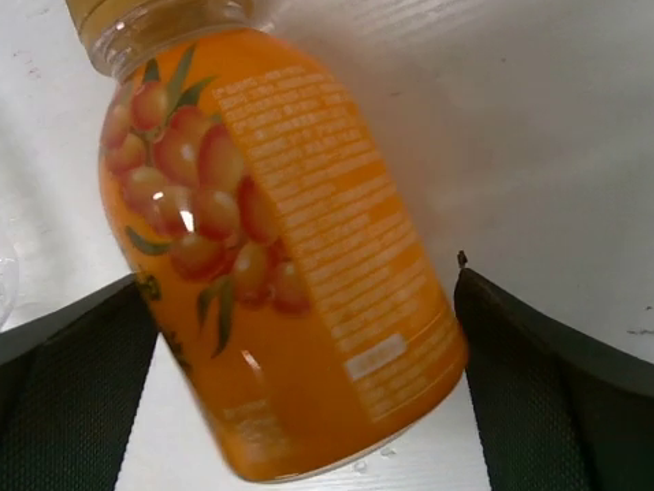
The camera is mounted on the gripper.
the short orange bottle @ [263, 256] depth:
10.1 cm.
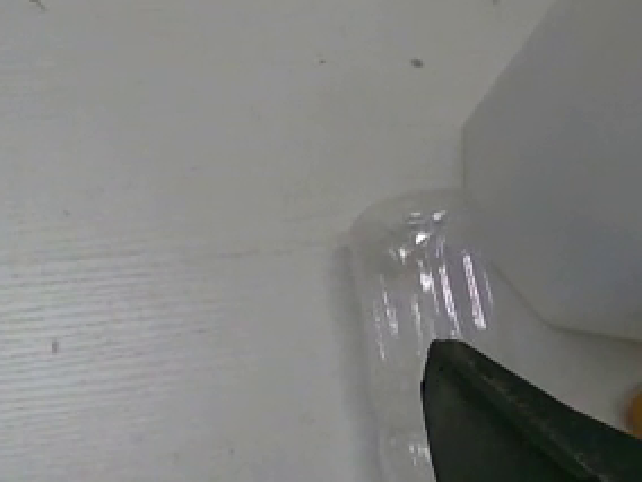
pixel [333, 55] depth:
48.0 cm.
